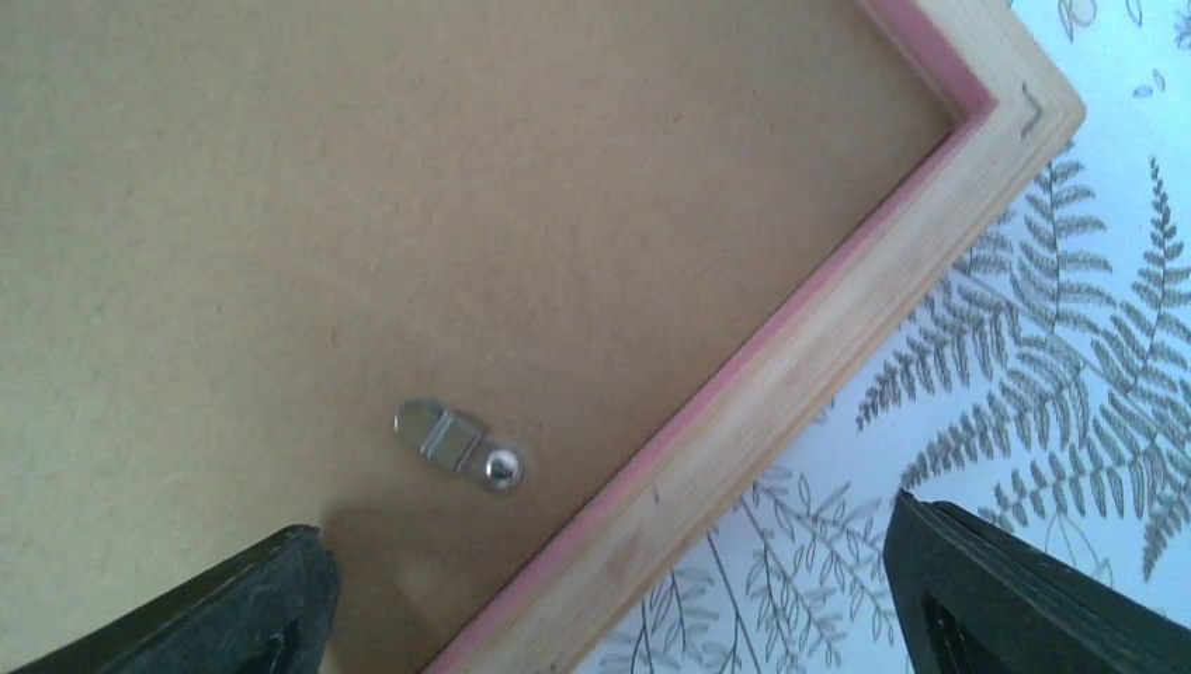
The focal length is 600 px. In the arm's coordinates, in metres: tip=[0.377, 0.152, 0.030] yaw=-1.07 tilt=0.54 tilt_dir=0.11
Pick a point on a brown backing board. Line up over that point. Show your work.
Brown backing board: pixel (361, 204)
Going straight down, the gripper lands at: (607, 552)
Offset right in the image: about -0.040 m
Offset up in the image: about 0.057 m
Image right, in the arm's axes = (cos(yaw), sin(yaw)) = (cos(-1.07), sin(-1.07)) = (0.480, -0.877)
Image up, in the arm's axes = (-sin(yaw), cos(yaw)) = (0.877, 0.480)
Move = offset right * image right + offset up * image up = -0.040 * (0.480, -0.877) + 0.057 * (0.877, 0.480) = (0.031, 0.062) m
Goal = tip + move = (0.377, 0.152) + (0.031, 0.062) = (0.408, 0.214) m
Length of the move = sqrt(0.031^2 + 0.062^2) = 0.069 m
Lined up already (within 0.02 m)? 0.069 >= 0.02, so no
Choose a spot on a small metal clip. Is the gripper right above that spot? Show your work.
Small metal clip: pixel (448, 438)
Going straight down, the gripper lands at: (607, 552)
Offset right in the image: about -0.026 m
Offset up in the image: about 0.018 m
Image right, in the arm's axes = (cos(yaw), sin(yaw)) = (cos(-1.07), sin(-1.07)) = (0.480, -0.877)
Image up, in the arm's axes = (-sin(yaw), cos(yaw)) = (0.877, 0.480)
Move = offset right * image right + offset up * image up = -0.026 * (0.480, -0.877) + 0.018 * (0.877, 0.480) = (0.003, 0.031) m
Goal = tip + move = (0.377, 0.152) + (0.003, 0.031) = (0.380, 0.183) m
Length of the move = sqrt(0.003^2 + 0.031^2) = 0.031 m
Lined up (within 0.02 m)? 0.031 >= 0.02, so no
